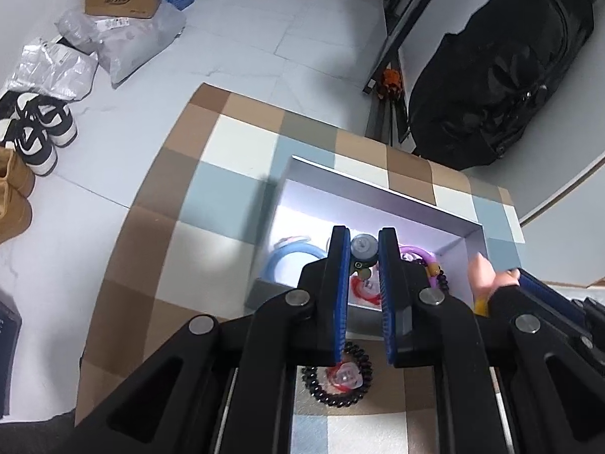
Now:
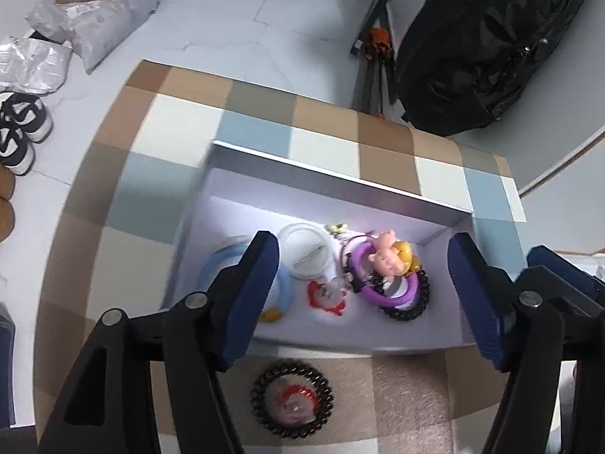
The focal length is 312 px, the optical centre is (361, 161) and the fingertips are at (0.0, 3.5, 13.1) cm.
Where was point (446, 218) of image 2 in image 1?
[462, 230]
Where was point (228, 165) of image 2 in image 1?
[298, 177]
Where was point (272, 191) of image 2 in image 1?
[330, 201]
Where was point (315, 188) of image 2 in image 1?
[366, 200]
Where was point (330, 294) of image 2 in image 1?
[372, 286]
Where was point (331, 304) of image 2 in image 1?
[371, 295]
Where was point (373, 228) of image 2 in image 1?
[404, 236]
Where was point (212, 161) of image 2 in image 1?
[286, 172]
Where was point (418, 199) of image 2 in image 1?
[445, 212]
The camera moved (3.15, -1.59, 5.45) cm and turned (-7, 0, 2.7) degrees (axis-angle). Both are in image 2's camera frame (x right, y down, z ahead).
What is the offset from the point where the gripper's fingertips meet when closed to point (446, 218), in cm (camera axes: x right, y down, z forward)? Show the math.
Same point in image 1: (462, 230)
Lens distortion: too large to triangulate
Depth ≈ 21.0 cm
Right of the camera ≈ 5.9 cm
Down from the camera ≈ 4.0 cm
From the fingertips = (right, down, depth) - fingertips = (5.9, 4.0, 21.0) - (0.0, 3.5, 13.1) = (5.9, 0.5, 7.9) cm
Between the fingers? no
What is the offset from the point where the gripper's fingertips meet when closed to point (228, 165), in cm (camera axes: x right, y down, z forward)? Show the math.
Same point in image 1: (298, 177)
Lens distortion: too large to triangulate
Depth ≈ 16.8 cm
Right of the camera ≈ -7.6 cm
Down from the camera ≈ 0.2 cm
From the fingertips = (right, down, depth) - fingertips = (-7.6, 0.2, 16.8) - (0.0, 3.5, 13.1) = (-7.6, -3.3, 3.7) cm
Between the fingers? no
